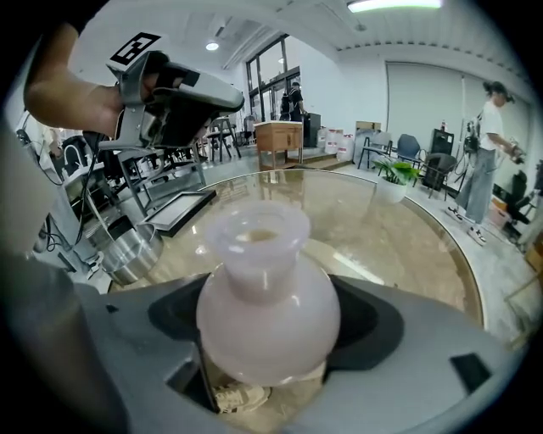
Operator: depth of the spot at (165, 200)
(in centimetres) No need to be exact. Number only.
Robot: 112
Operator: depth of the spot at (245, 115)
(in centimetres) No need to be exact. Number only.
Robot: 546
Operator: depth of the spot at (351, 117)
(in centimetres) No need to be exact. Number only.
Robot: 240
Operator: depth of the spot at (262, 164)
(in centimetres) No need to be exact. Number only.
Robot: 190
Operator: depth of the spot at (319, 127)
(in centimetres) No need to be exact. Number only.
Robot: 277
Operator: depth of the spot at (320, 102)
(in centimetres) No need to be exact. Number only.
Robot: 275
